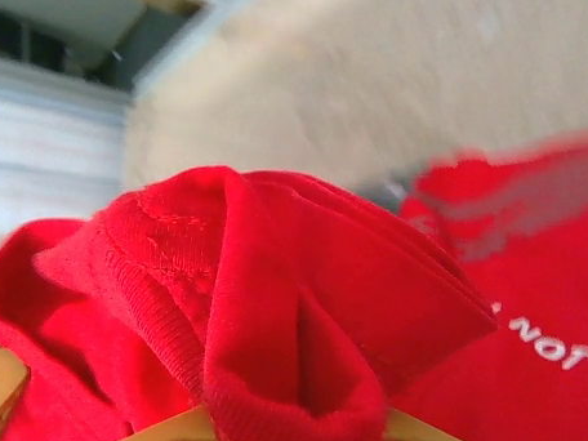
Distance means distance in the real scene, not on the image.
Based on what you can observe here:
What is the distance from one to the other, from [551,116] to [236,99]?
328mm

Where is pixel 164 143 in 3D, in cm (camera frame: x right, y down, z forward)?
(-16.8, -9.9, 65.6)

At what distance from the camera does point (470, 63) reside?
0.29 meters

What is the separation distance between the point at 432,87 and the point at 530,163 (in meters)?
0.09

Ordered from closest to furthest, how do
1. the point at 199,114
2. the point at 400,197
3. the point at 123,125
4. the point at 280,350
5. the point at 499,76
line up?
the point at 280,350 < the point at 499,76 < the point at 400,197 < the point at 199,114 < the point at 123,125

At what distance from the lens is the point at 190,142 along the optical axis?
59.1 centimetres

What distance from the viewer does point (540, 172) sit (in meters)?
0.24

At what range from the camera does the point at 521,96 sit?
0.859 feet

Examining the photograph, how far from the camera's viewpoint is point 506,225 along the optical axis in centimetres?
25.0

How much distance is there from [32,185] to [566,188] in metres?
0.74

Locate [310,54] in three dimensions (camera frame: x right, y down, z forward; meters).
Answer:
(0.013, -0.136, 0.417)

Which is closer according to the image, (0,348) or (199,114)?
(0,348)

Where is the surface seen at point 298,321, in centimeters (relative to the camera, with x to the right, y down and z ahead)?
(0.1, 1.6, 7.9)

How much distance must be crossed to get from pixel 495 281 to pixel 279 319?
0.20m

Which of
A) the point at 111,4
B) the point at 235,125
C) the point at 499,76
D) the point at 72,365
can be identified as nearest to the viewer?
the point at 72,365

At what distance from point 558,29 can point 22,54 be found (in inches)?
142.61

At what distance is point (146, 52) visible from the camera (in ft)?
10.27

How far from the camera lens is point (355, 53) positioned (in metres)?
0.37

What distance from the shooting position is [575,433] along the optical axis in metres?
0.20

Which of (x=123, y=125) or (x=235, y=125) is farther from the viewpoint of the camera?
(x=123, y=125)

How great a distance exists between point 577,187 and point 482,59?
95mm

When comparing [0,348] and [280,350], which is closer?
[280,350]

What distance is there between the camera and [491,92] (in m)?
0.28
